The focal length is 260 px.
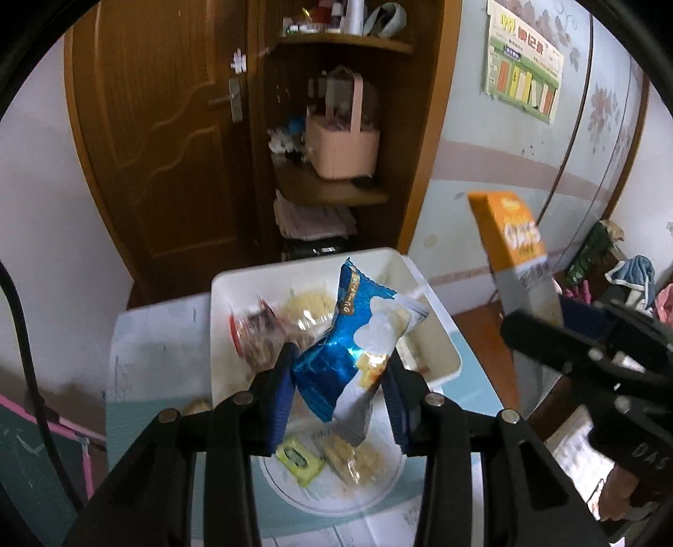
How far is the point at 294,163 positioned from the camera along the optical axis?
799mm

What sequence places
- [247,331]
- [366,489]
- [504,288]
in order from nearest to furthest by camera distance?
[504,288]
[366,489]
[247,331]

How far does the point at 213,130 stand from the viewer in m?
0.863

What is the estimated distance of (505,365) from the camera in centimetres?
110.7

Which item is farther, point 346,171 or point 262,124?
point 262,124

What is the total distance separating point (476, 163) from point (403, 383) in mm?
740

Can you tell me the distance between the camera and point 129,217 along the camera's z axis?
98.4 cm

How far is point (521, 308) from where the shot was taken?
0.129 m

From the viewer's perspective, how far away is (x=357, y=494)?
260 millimetres

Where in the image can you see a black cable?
(25, 357)

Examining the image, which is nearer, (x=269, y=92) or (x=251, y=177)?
(x=269, y=92)

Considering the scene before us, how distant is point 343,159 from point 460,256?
57.6 cm

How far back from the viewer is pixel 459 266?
0.961 m

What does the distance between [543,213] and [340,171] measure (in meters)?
0.966

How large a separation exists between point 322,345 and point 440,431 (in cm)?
5.9

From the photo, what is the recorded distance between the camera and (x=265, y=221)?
126.4 centimetres

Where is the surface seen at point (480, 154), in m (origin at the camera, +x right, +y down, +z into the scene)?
(0.414, -0.370, 0.575)

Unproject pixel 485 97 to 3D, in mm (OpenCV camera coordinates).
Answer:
(383, -475, 440)
